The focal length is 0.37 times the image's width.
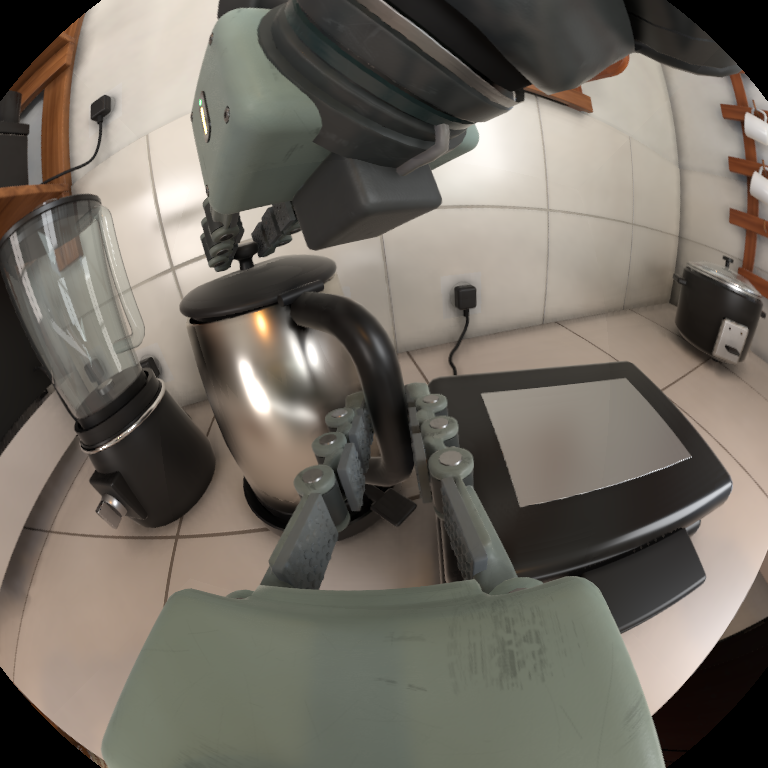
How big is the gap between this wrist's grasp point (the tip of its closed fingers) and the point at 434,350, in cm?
37.2

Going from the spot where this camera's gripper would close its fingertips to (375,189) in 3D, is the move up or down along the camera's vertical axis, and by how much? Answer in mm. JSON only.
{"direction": "up", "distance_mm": 66}

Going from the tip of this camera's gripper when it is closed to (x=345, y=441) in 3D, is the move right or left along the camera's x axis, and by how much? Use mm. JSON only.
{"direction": "left", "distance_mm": 18}

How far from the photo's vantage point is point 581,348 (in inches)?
17.59

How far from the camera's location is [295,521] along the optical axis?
0.246 feet

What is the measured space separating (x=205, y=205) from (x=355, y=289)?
334mm

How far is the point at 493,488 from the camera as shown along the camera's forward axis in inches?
6.08

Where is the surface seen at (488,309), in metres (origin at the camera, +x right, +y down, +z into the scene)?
(0.195, -0.139, 0.500)

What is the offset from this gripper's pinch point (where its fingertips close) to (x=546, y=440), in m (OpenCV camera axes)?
(0.111, 0.020, 0.027)

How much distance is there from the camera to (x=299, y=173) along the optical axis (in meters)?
0.062

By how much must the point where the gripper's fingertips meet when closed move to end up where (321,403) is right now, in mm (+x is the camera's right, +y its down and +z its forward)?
(-43, -6, 35)

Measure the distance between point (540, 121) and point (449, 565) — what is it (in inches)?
25.85

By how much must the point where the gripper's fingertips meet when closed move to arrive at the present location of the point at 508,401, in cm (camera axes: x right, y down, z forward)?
(9.8, -0.5, 6.8)

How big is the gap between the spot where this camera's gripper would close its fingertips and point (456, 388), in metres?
0.112

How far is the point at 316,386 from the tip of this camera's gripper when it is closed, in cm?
5.7

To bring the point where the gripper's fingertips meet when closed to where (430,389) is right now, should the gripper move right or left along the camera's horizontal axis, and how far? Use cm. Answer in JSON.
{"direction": "right", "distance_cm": 3.9}

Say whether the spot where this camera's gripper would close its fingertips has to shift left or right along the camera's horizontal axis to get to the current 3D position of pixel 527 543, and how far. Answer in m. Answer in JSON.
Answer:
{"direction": "right", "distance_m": 0.072}

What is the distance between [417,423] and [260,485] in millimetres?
161

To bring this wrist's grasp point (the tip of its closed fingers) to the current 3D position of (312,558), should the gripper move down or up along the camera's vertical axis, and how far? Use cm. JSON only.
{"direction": "down", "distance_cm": 3.2}

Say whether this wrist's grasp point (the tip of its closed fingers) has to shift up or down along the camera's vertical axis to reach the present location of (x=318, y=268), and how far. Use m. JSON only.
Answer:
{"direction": "up", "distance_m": 0.095}
